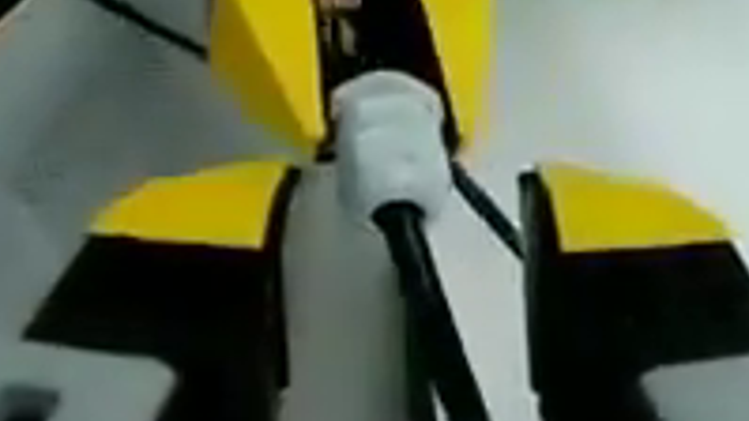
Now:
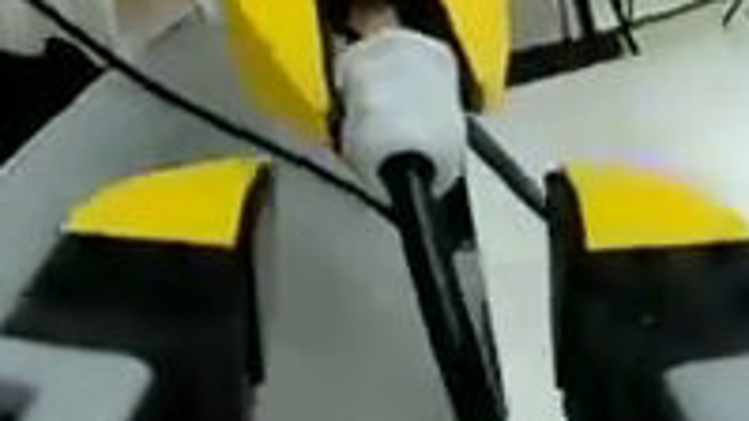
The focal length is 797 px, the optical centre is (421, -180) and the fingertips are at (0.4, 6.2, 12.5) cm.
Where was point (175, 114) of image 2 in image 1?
[110, 20]
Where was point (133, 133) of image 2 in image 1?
[76, 50]
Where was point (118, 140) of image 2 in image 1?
[61, 56]
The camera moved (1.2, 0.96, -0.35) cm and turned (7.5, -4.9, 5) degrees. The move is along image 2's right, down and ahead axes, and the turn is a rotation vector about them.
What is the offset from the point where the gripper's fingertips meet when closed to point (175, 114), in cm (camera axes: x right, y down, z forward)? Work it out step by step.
Same point in image 1: (110, 20)
Lens distortion: too large to triangulate
Depth by eye ≈ 30.8 cm
Right of the camera ≈ -10.4 cm
Down from the camera ≈ 12.4 cm
Offset = (right, down, depth) − fingertips = (-10.4, 12.4, 30.8) − (0.4, 6.2, 12.5) = (-10.8, 6.2, 18.3) cm
Would closing now pinch that exact spot? no
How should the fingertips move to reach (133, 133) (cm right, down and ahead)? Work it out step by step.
Same point in image 1: (76, 50)
Lens distortion: too large to triangulate
Depth by eye ≈ 28.4 cm
Right of the camera ≈ -11.4 cm
Down from the camera ≈ 12.4 cm
Offset = (right, down, depth) − fingertips = (-11.4, 12.4, 28.4) − (0.4, 6.2, 12.5) = (-11.8, 6.2, 15.9) cm
Would closing now pinch that exact spot? no
